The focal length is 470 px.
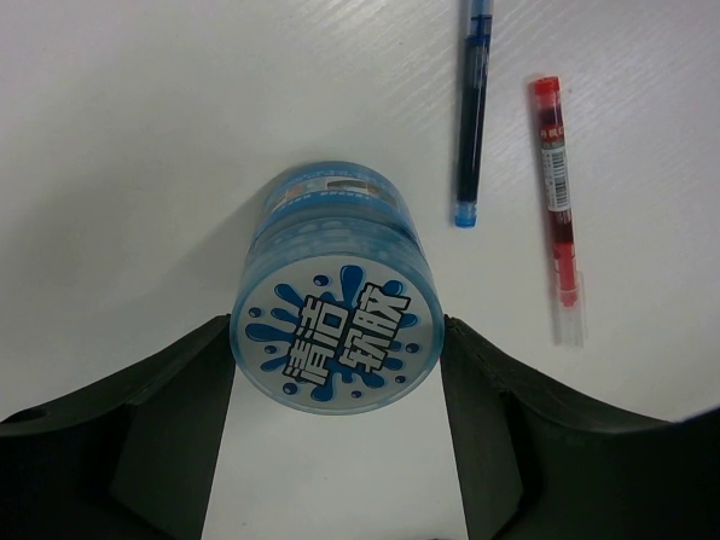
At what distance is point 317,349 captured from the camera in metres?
0.141

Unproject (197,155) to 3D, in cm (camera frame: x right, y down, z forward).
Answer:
(-6.5, -4.6, 18.7)

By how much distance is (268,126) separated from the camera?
18.7 cm

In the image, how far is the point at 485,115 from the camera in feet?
0.656

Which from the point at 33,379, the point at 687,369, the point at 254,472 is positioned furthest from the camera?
the point at 687,369

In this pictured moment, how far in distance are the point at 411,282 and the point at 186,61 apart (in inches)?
4.70

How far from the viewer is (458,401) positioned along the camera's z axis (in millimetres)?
122

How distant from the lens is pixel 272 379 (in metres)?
0.146

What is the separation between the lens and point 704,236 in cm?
24.6

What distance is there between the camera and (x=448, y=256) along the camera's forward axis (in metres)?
0.226

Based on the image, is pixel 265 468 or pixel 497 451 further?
pixel 265 468

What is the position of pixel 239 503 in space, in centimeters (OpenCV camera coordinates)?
(-7.0, 13.5, 27.2)

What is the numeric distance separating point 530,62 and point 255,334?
0.155 m

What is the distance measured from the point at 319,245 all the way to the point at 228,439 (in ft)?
0.548

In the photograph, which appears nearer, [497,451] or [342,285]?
[497,451]

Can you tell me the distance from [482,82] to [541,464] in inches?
6.32

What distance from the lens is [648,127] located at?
0.215m

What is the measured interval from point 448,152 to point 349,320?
10.2 cm

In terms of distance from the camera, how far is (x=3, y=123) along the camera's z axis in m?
0.171

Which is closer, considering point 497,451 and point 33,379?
point 497,451

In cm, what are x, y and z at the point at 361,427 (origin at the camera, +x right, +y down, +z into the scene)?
(0.1, 8.7, 26.3)

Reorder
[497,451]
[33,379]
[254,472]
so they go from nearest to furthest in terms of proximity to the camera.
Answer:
[497,451]
[33,379]
[254,472]

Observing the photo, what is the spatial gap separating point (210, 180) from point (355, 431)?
157 millimetres
